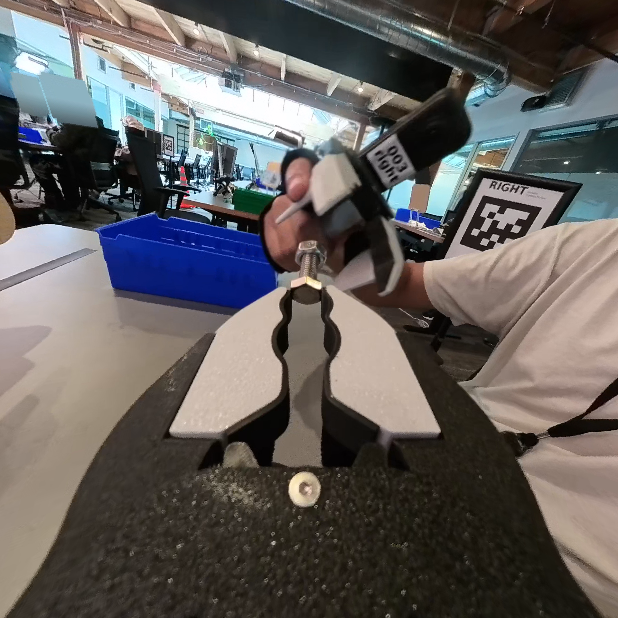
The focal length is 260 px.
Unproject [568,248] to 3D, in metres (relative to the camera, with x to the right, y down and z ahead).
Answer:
(0.363, -0.085, 0.363)

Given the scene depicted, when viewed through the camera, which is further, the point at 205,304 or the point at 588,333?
the point at 205,304

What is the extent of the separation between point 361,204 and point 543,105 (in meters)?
5.135

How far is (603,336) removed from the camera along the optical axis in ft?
1.031

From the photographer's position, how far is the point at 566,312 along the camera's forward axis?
1.150ft

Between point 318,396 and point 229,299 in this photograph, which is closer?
point 318,396

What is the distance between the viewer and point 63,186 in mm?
2989

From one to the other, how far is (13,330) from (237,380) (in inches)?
16.36

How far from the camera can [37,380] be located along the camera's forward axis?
0.264 metres

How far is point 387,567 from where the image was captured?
0.132 feet

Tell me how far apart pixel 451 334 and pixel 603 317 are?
2.431 metres

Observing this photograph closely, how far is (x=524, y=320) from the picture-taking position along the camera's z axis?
0.387m

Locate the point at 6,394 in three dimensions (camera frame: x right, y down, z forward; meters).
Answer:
(-0.284, 0.081, 0.243)

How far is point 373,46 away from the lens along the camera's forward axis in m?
3.236

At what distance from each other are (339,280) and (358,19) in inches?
159.94

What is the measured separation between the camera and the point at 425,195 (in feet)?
7.778

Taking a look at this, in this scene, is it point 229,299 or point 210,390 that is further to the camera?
point 229,299

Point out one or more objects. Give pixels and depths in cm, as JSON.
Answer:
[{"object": "silver nut", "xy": [311, 249], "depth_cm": 14.3}, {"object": "silver bolt", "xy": [307, 267], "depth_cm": 13.9}, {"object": "framed marker sign", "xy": [511, 214], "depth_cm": 74.0}, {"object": "blue bin", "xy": [187, 260], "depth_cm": 43.4}, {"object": "grey table", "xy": [67, 334], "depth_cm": 33.0}]
